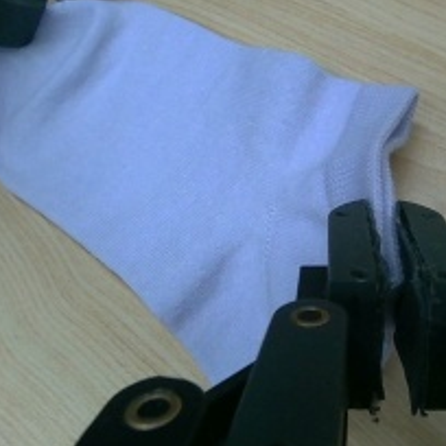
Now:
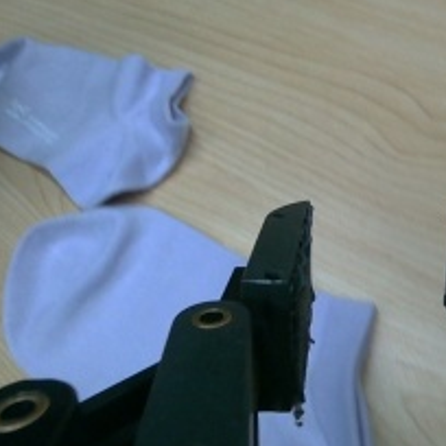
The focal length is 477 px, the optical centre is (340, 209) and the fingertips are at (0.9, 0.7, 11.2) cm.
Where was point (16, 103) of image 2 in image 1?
out of view
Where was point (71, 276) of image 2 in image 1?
[43, 74]
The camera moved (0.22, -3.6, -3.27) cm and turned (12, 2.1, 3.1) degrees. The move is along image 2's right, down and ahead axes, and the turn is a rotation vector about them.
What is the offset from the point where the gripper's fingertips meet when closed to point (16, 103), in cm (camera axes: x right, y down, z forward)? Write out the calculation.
In image 1: out of view, so can't triangulate
Estimated depth ≈ 27.7 cm
Right of the camera ≈ -19.0 cm
Down from the camera ≈ -6.2 cm
From the fingertips = (right, down, depth) − fingertips = (-19.0, -6.2, 27.7) − (0.9, 0.7, 11.2) = (-19.9, -6.9, 16.5) cm
Between the fingers? no
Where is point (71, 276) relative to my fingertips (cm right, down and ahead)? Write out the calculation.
In image 1: (43, 74)
Lens distortion: small
Without the rotation = (43, 74) rotated by (-12, -2.1, -3.1) degrees = (24, 192)
Disparity in y = 192 − 276 = -84 px
Pixels from centre = 192 − 209 = -17 px
Depth = (focal length × move down − pixels from centre × move ahead) ÷ disparity = (477 × (-3.6) − (-17) × (-3.27)) ÷ (-84) = (-1717.2 − 55.59) ÷ (-84) = -1772.79 ÷ (-84) = 21.1 cm
Right of the camera = (x − centre x) × depth ÷ focal length = (71 − 340) × 21.1 ÷ 477 = -11.9 cm
Down from the camera = (y − centre y) × depth ÷ focal length = (276 − 209) × 21.1 ÷ 477 = 3.0 cm
From the fingertips = (right, down, depth) − fingertips = (-11.9, 3.0, 21.1) − (0.9, 0.7, 11.2) = (-12.8, 2.3, 9.9) cm
Between the fingers? no
